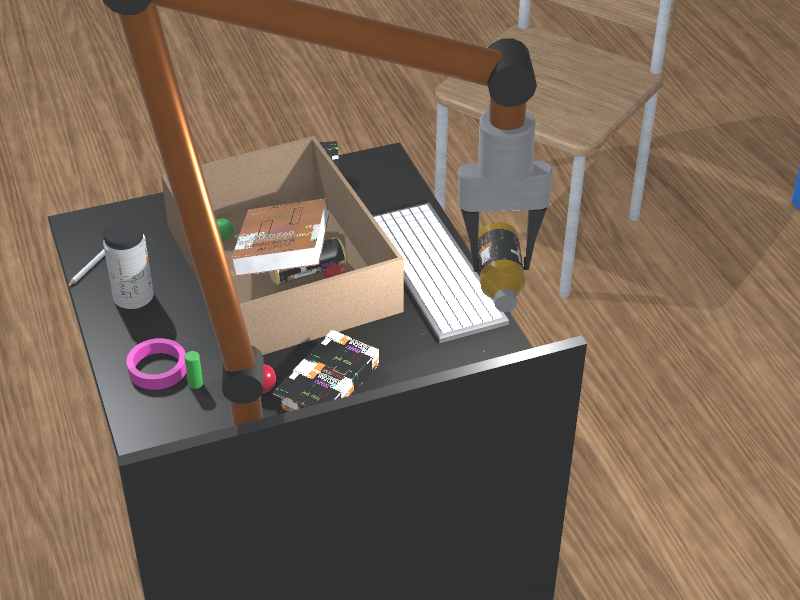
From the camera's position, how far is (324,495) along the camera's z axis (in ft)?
6.954

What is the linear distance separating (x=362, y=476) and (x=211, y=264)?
18.99 inches

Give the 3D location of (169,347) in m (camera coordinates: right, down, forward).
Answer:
(-0.386, 0.080, 2.284)

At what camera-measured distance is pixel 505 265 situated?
1.851 metres

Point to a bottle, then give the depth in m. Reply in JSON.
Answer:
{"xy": [500, 265], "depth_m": 1.851}

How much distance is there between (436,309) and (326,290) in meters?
0.210

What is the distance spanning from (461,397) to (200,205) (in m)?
0.553

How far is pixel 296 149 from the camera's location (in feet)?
8.410

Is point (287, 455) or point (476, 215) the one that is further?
point (287, 455)

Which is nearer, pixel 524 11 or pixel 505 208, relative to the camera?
pixel 505 208

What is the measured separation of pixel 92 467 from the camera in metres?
2.999

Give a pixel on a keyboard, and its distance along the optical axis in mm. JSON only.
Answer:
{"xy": [439, 274], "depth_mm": 2429}

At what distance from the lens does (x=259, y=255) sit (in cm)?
233.5

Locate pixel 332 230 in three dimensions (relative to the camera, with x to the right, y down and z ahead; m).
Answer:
(-0.126, -0.130, 2.544)

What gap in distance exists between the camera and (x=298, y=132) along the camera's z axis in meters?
3.973

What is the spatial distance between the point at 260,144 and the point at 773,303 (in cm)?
150.3

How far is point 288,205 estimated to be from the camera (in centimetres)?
251.7

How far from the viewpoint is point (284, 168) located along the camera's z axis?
8.461 feet
